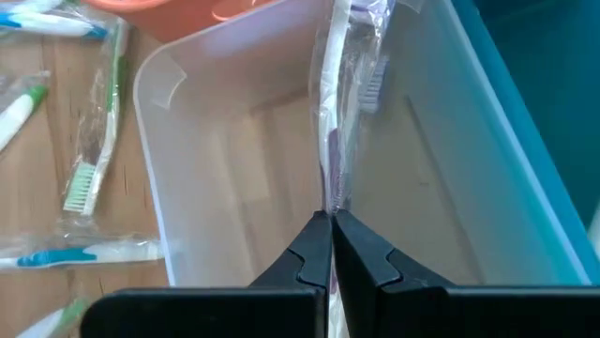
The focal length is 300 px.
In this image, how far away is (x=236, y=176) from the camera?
0.18 meters

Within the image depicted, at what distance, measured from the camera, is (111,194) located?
190 mm

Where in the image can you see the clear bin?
[234,161]

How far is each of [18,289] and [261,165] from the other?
17.2 cm

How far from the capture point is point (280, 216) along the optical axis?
17.1cm

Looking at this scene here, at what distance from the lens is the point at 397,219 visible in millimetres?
161

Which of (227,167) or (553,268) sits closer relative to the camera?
(553,268)

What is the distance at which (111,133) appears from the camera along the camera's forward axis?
0.20 meters

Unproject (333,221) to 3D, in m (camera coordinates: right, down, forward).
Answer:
(0.008, 0.016, 0.094)

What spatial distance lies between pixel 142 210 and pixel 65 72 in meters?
0.12

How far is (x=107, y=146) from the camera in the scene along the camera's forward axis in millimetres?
195

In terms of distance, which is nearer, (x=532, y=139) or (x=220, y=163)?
(x=532, y=139)

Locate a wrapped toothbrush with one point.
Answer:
[330,112]

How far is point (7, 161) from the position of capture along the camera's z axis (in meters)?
0.21

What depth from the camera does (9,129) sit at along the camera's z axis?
0.21 meters

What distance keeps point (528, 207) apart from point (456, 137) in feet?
0.21

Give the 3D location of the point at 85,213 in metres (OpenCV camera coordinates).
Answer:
(-0.134, 0.027, 0.183)

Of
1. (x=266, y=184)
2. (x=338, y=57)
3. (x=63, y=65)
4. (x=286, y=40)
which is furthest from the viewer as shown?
(x=63, y=65)

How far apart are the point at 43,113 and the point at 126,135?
71 millimetres
